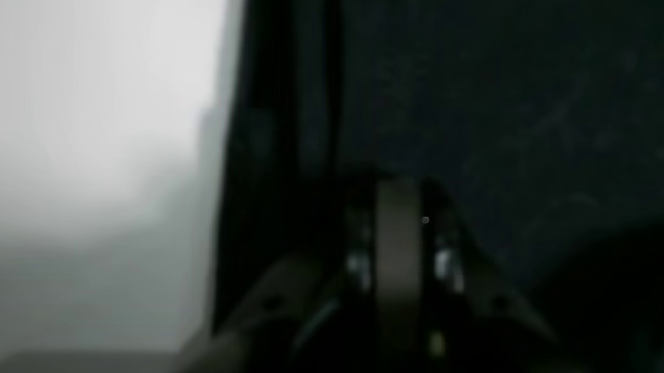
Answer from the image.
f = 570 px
Input: In this picture, how far from the camera is the point at (221, 101) (centimetres)? Just the number.
Output: 11.6
Input: What's the camera's distance to the point at (82, 212) (centimetres)? Just the number.
Output: 11.6
Input: how far away is the point at (363, 235) from the camera in this shot
I need it in centimetres. Just the number.
Output: 10.1
Input: I'd like the distance from the camera to the point at (26, 191). I need it in centimetres. Just the number.
Output: 11.7
Input: What's the depth of the point at (488, 163) in this frame (centimetres)? Just the number.
Output: 11.7
Input: How far is the point at (363, 235) located from the point at (96, 308) (centimetres)? Just the number.
Output: 5.6
